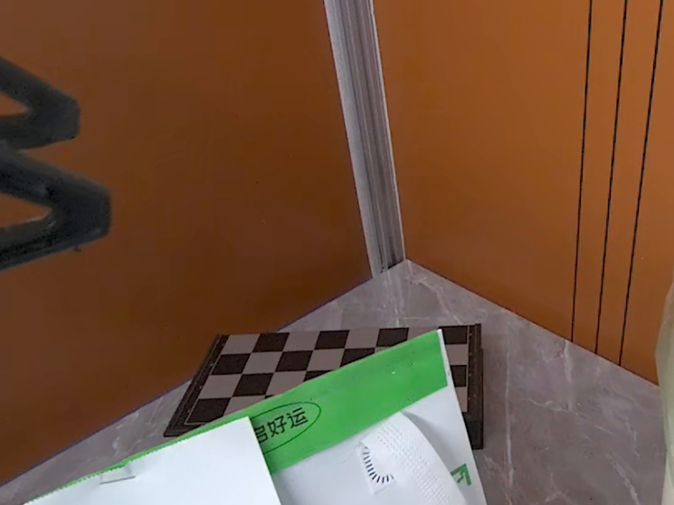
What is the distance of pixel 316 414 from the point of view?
30.8 cm

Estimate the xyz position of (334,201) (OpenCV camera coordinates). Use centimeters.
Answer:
(0.6, -6.4, 90.8)

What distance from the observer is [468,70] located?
723 mm

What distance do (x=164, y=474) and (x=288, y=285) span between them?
2.015 feet

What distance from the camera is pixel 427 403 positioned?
32.6 cm

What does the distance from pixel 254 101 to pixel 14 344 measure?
349mm

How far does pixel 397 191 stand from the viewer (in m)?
0.921

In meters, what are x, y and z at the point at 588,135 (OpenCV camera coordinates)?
(0.259, -0.117, 0.609)

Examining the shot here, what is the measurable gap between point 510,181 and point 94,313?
484 mm

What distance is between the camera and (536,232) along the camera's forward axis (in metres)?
0.717

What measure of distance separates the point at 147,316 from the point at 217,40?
0.301 meters

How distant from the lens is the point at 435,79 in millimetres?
771

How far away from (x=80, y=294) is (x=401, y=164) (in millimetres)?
414

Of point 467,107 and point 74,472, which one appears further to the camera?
point 467,107

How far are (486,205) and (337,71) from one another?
24.9cm

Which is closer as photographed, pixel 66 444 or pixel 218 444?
pixel 218 444

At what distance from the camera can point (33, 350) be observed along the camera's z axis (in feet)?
2.430

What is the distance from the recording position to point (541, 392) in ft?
2.122

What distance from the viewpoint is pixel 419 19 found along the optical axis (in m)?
0.761

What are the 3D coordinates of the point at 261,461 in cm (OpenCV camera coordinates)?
(-3.3, 9.1, 29.3)

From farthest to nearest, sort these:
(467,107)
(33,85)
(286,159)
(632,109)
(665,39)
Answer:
(286,159)
(467,107)
(632,109)
(665,39)
(33,85)

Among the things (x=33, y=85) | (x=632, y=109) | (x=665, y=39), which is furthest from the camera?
(x=632, y=109)

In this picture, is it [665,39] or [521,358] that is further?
[521,358]
